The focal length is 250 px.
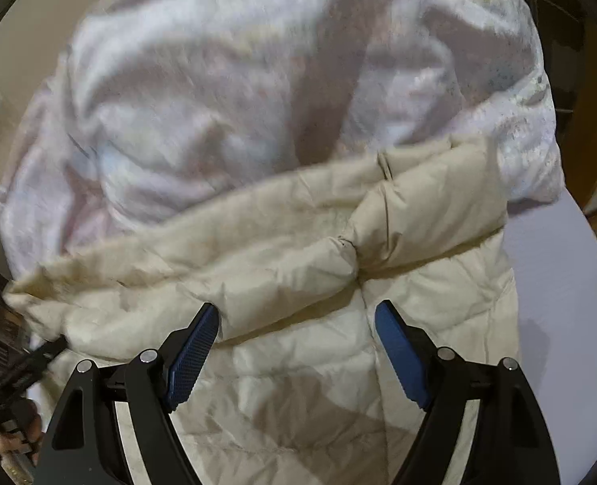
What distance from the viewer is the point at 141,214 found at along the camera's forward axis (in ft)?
0.737

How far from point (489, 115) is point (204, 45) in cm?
24.2

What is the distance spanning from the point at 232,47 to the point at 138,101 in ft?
0.384

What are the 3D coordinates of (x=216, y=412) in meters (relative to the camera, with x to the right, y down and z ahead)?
(-0.053, 0.111, 0.127)

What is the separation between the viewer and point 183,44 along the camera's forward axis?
0.404 ft

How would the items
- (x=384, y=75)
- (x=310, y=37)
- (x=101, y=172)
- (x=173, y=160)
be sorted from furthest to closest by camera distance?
(x=101, y=172)
(x=173, y=160)
(x=384, y=75)
(x=310, y=37)

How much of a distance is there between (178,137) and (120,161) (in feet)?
0.287

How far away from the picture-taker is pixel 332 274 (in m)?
0.132

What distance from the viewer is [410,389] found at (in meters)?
0.071

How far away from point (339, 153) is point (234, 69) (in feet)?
0.355

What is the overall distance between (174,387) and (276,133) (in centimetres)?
16.4

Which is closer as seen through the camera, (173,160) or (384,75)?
(384,75)

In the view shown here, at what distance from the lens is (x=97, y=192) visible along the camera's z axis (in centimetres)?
26.6

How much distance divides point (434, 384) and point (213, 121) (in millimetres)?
211

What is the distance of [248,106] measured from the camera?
154mm

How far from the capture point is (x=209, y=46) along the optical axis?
4.89 inches

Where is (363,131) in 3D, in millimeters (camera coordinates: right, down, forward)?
(53, -89, 180)

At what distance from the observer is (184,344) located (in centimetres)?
8.1

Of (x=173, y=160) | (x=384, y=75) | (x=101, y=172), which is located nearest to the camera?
(x=384, y=75)

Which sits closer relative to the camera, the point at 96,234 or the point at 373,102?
the point at 373,102

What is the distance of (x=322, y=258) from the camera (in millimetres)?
130

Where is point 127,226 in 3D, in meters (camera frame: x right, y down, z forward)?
(-0.197, -0.017, 0.236)

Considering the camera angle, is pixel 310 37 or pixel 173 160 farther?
pixel 173 160
